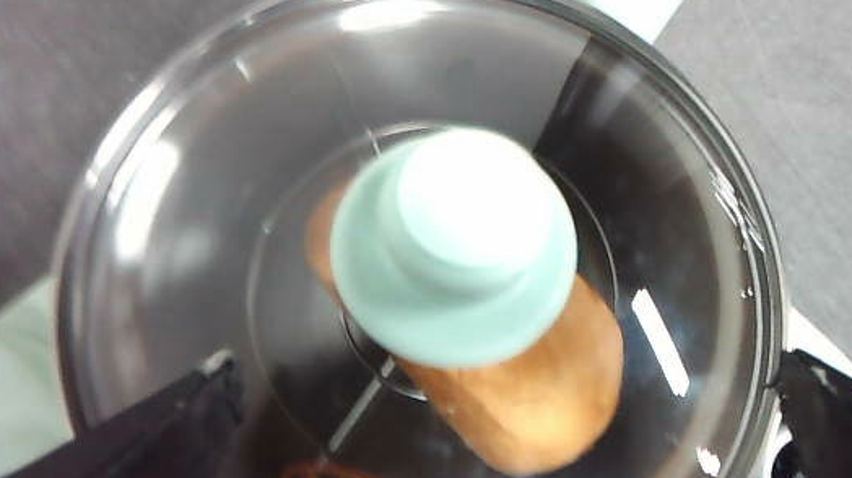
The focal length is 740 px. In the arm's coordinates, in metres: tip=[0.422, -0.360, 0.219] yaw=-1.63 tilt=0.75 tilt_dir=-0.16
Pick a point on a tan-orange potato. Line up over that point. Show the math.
Tan-orange potato: at (532, 378)
Where the gripper would land: (496, 408)
Error right in the image ≈ 0.009 m
Error up in the image ≈ 0.007 m
Image right, in the arm's axes = (cos(yaw), sin(yaw)) = (cos(-1.63), sin(-1.63)) = (-0.059, -0.998)
Image up, in the arm's axes = (-sin(yaw), cos(yaw)) = (0.998, -0.059)
Move = error right × image right + error up × image up = 0.009 × (-0.059, -0.998) + 0.007 × (0.998, -0.059) = (0.006, -0.009) m
Goal = tip + move = (0.422, -0.360) + (0.006, -0.009) = (0.428, -0.369) m
Length of the move = √(0.006² + (-0.009)²) = 0.011 m
Lined up before the move (within 0.02 m)? 0.011 < 0.02, so yes
